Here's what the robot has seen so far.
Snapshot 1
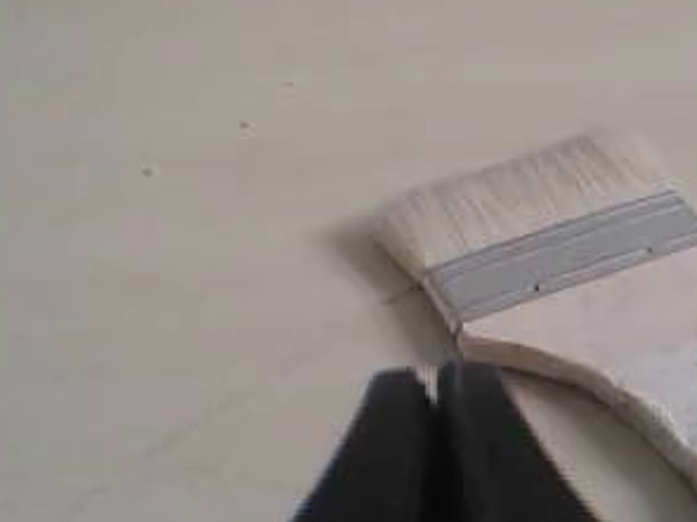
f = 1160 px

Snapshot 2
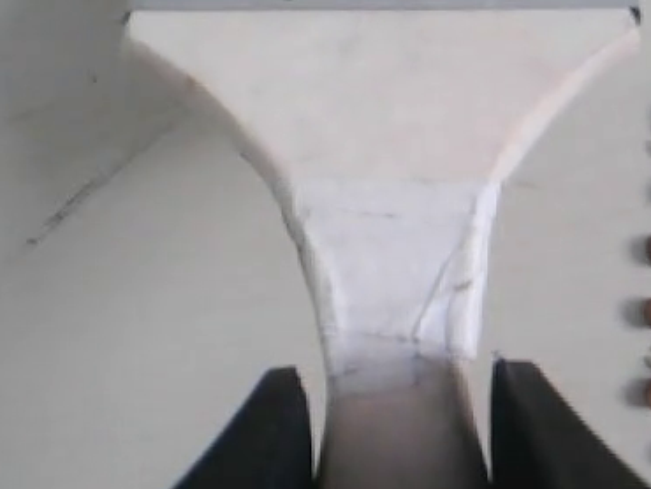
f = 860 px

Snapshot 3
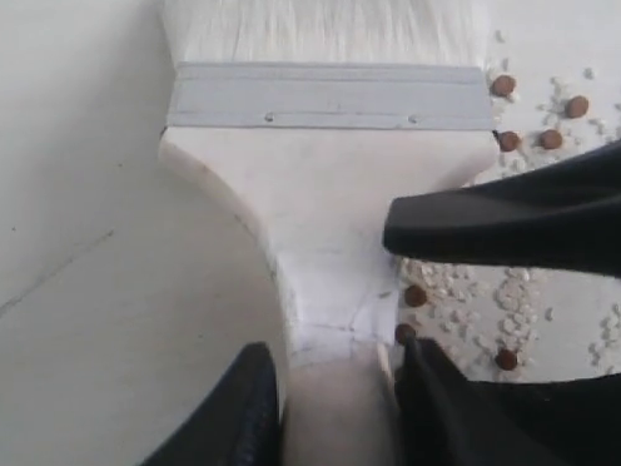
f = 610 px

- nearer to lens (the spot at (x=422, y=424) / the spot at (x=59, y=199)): spot at (x=422, y=424)
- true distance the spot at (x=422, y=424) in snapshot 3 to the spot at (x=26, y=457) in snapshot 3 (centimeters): 17
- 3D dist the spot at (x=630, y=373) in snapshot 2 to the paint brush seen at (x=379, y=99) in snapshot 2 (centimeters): 13
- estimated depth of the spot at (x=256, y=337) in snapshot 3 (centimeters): 21
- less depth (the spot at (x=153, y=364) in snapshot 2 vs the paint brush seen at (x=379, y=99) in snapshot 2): paint brush seen at (x=379, y=99) in snapshot 2
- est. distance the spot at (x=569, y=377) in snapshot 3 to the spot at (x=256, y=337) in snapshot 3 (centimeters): 11
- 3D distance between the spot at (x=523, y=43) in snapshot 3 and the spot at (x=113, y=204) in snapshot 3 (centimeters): 15
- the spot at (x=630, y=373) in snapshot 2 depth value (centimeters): 20
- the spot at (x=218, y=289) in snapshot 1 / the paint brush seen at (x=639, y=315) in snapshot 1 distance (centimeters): 14
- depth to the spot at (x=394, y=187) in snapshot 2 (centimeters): 10
